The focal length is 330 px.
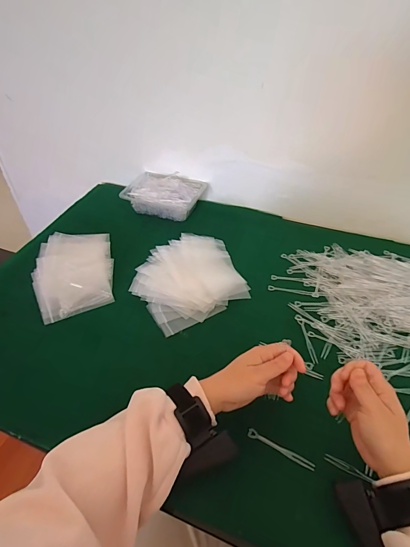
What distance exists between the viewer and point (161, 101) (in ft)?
3.596

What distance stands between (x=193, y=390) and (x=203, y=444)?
0.200 feet

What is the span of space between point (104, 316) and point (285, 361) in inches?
12.69

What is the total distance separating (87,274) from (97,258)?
0.045m

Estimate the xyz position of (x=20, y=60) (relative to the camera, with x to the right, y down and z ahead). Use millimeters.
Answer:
(-475, -548, 861)

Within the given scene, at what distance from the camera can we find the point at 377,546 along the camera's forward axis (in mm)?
331

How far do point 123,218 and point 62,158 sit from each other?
0.471 m

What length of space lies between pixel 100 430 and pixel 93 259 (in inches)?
13.50

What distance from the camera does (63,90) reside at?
984mm

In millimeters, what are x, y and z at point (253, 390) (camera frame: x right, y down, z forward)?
(60, 144, 412)

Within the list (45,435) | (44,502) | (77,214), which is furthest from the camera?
(77,214)

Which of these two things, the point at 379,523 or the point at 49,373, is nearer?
the point at 379,523

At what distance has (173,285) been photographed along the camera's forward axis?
1.957 ft

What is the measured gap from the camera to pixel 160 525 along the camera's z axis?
1.631 feet

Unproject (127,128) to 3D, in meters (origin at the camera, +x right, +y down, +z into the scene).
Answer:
(-0.268, -0.499, 1.155)

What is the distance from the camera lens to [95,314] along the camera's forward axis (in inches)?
23.02

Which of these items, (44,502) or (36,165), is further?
(36,165)

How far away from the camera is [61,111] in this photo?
1.019m

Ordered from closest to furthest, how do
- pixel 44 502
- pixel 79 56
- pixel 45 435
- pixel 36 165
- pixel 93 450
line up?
1. pixel 44 502
2. pixel 93 450
3. pixel 45 435
4. pixel 79 56
5. pixel 36 165

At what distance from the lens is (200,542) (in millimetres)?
497

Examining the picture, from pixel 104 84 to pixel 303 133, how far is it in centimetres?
62.5

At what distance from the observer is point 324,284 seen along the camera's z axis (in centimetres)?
61.5

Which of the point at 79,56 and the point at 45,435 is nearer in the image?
the point at 45,435
